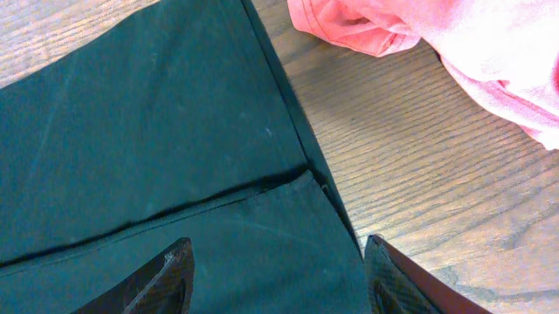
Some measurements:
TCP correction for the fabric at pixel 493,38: Right: 14 centimeters; up: 6 centimeters.
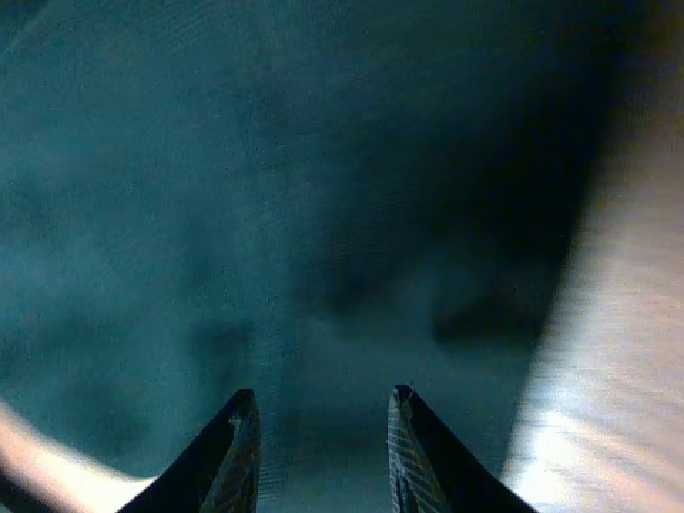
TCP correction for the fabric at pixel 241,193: Left: 3 centimeters; up: 2 centimeters.
